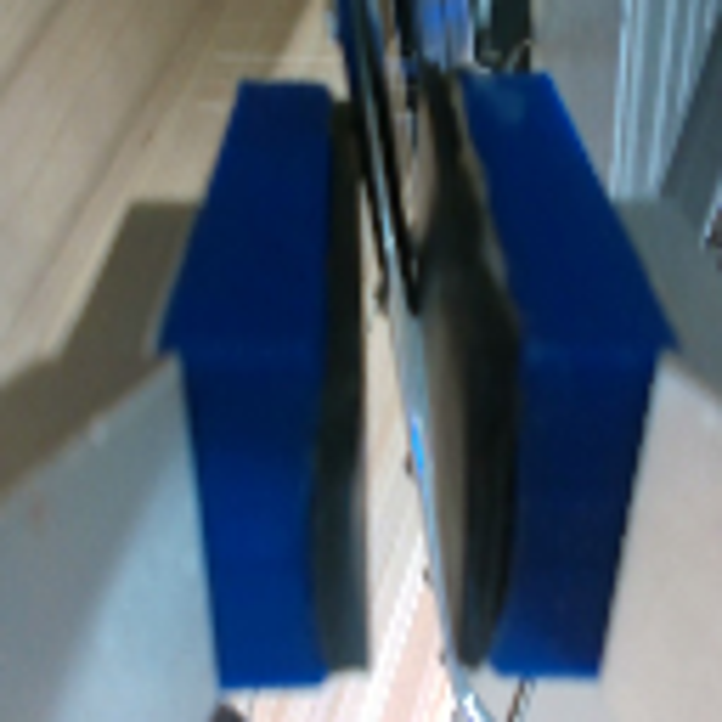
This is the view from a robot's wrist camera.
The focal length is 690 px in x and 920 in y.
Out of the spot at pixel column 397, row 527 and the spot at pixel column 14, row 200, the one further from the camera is the spot at pixel column 397, row 527.
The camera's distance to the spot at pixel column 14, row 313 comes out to 7.0 in.
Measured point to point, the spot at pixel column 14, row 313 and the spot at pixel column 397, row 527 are 8.8 in apart.
